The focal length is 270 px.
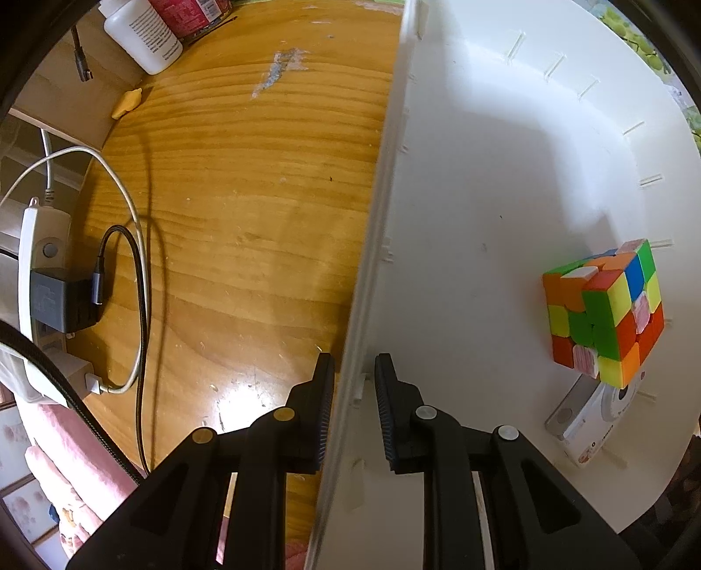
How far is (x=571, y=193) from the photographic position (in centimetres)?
26.7

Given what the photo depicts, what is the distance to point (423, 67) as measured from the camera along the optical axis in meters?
0.278

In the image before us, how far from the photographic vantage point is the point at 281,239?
29.6 cm

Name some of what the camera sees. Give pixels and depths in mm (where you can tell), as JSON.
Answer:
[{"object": "puzzle cube", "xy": [604, 314]}, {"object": "wooden counter", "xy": [246, 210], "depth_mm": 297}, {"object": "black charger", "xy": [65, 302]}, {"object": "white bottle", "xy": [143, 34]}, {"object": "power strip", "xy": [26, 256]}, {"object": "small white box", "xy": [587, 433]}]

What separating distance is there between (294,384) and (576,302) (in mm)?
328

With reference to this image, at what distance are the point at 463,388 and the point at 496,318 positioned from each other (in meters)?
0.089

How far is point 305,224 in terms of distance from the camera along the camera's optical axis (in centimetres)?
29.4

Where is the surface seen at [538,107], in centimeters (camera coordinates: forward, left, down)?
(26.8, -29.5, -29.3)

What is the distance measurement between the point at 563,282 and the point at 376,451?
0.284 meters

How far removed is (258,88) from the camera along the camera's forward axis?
0.296 meters

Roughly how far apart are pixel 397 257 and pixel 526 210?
183 millimetres

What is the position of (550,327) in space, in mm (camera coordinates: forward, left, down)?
(270, -252, 43)

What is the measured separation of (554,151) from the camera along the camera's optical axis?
267 mm

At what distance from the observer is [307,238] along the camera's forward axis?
0.966 feet

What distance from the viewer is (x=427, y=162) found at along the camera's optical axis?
280 mm
